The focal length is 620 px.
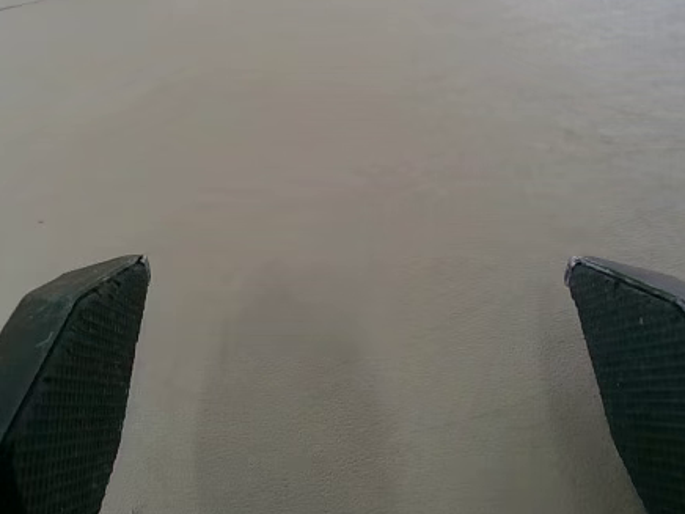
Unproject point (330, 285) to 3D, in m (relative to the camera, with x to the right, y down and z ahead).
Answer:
(-0.002, 0.005, 0.120)

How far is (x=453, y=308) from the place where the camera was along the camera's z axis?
0.112 meters

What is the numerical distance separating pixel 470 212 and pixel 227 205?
0.175 feet

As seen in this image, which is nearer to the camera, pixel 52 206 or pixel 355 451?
pixel 355 451

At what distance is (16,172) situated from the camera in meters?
0.165

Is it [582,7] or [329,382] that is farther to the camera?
[582,7]

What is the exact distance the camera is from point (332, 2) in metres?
0.194

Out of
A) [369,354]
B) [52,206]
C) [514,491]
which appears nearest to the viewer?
[514,491]

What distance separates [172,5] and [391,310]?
161 millimetres

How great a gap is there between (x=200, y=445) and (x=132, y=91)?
121mm

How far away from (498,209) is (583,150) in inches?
0.98

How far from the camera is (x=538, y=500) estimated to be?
0.285 ft

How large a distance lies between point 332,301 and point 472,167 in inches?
1.73

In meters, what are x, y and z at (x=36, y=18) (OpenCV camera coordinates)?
(-0.124, -0.097, 0.239)

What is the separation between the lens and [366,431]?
10.0 centimetres

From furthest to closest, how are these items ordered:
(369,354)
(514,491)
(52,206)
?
1. (52,206)
2. (369,354)
3. (514,491)

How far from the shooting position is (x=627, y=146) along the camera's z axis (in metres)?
0.131

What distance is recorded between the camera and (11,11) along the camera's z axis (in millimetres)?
250

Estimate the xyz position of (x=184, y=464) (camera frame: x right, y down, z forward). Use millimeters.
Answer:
(-25, 33, 99)

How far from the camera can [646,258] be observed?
11.1 centimetres

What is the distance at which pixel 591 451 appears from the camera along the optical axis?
0.089 m

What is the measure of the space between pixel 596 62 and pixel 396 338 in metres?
0.090

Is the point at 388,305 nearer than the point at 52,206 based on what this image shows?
Yes
